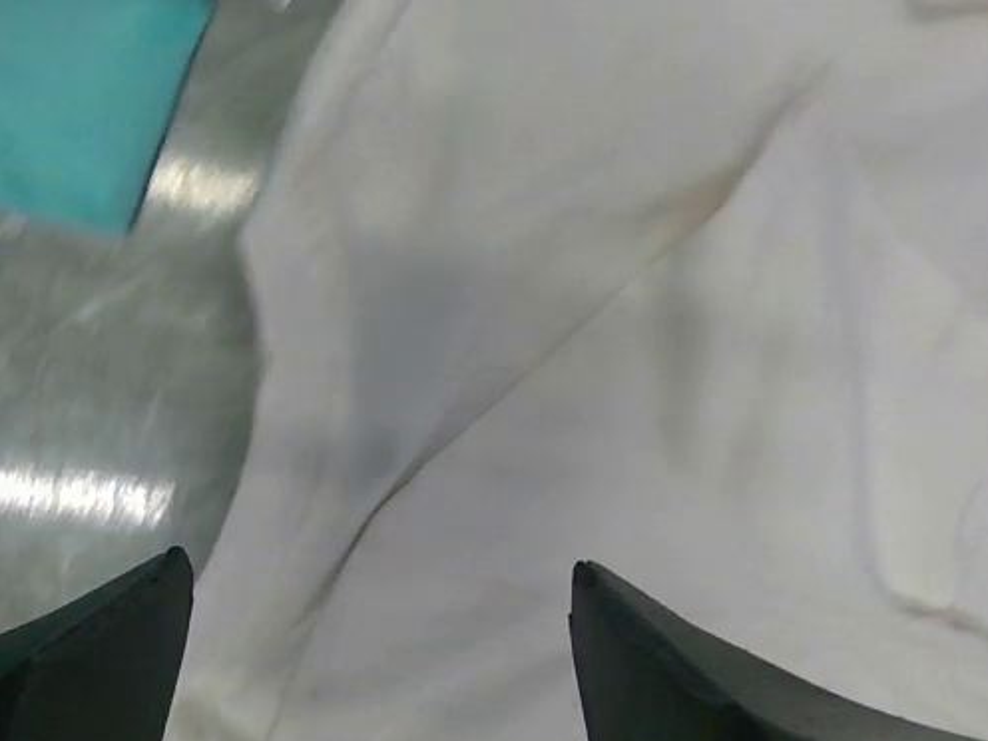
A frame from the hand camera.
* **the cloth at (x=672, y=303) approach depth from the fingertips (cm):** 12.7
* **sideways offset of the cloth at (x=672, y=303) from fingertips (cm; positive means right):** +9.0
